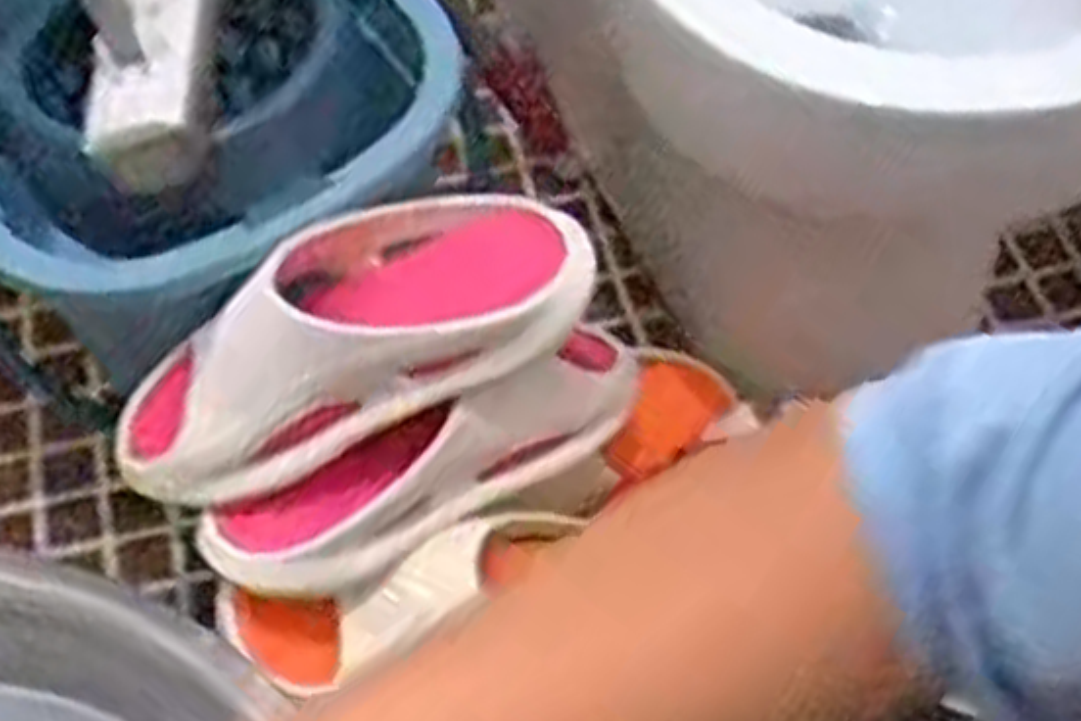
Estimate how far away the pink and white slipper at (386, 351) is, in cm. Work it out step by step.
Opposite edges: (116, 458), (582, 228)
Physical size across the view ≈ 26.7 cm
Apparent size = √((582 − 116)² + (458 − 228)²) = 520 px
Focal length ≈ 1460 px
Distance from the camera = focal length × physical size ÷ apparent size = 1460 × 26.7 ÷ 520 = 75.0 cm
